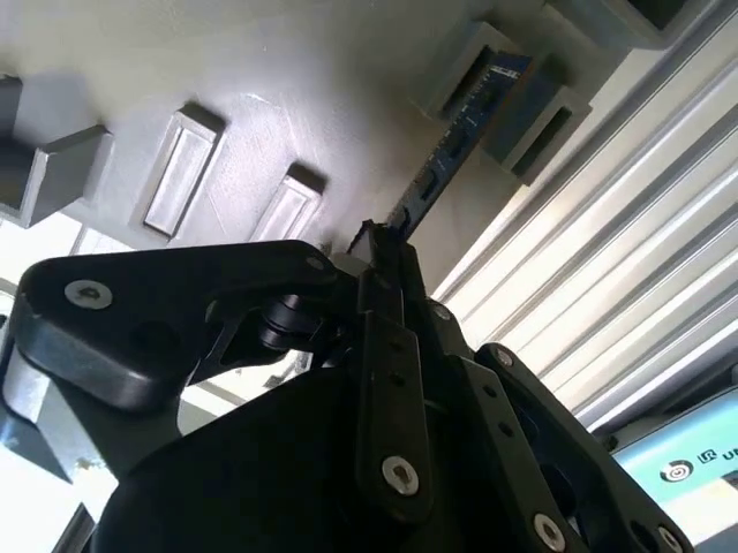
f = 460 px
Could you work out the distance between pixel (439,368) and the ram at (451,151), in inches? 3 inches
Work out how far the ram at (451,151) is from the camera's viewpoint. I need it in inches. 6 inches
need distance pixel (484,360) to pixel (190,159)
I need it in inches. 6 inches
